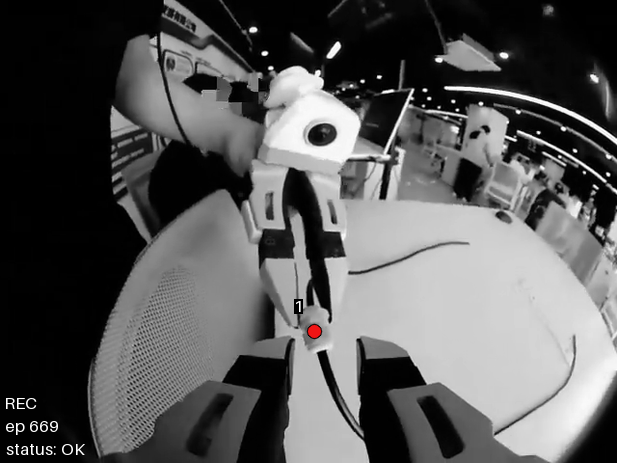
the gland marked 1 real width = 0.02 meters.
